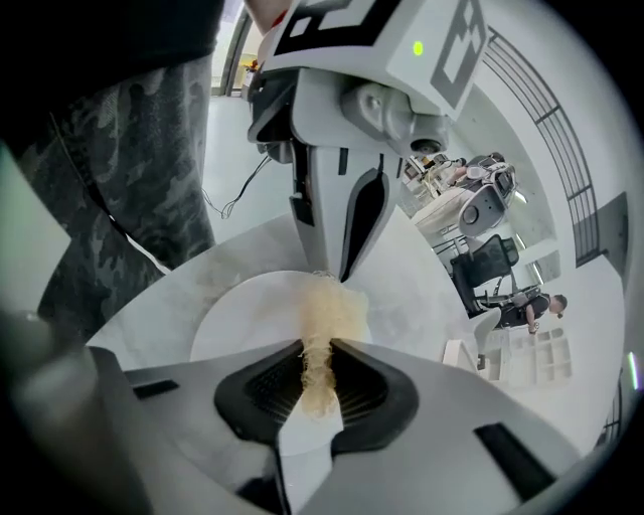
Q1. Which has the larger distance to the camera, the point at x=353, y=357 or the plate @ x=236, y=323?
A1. the plate @ x=236, y=323

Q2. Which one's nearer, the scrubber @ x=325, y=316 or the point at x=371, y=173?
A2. the point at x=371, y=173

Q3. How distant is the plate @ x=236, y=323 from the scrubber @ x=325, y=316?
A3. around 6.8 cm

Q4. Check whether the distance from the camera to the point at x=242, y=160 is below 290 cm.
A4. yes

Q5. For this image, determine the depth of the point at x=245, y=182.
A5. around 115.1 cm

